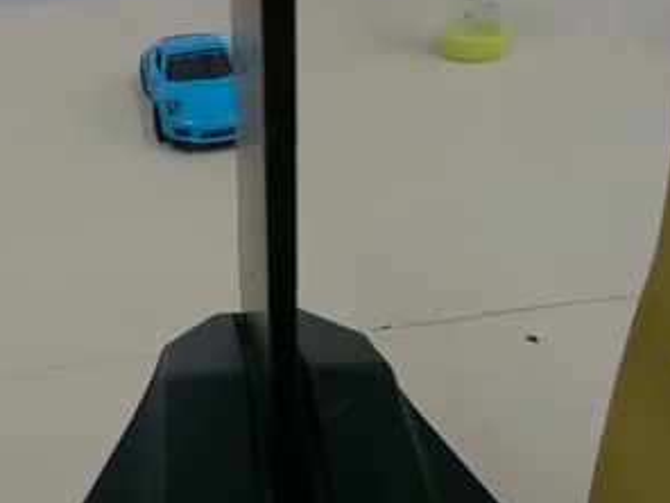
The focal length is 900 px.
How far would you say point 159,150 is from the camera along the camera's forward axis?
371mm

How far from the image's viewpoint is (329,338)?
0.083 meters

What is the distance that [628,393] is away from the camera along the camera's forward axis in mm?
93

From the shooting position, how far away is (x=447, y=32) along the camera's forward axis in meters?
0.456

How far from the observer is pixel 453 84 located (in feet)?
1.401

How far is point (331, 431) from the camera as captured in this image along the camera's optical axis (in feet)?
0.232

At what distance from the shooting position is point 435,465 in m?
0.074

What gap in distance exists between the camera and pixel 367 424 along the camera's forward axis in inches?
2.85

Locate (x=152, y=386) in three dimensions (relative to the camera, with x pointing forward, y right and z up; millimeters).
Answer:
(78, -17, -12)

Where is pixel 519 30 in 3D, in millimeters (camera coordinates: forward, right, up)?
(488, 95, 117)

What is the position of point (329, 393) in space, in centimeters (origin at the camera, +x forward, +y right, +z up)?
(7.4, -0.1, -1.2)

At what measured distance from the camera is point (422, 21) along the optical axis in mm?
505
